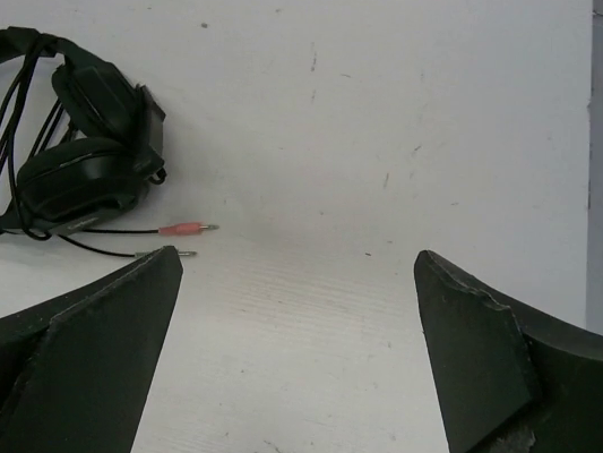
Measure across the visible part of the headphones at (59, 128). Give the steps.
Real size: about 15.5 cm
Edges: (59, 37), (59, 234)
Apparent size = 234 - 37 = 197 px
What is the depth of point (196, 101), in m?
0.399
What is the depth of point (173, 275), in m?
0.147
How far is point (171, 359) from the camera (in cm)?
33.0
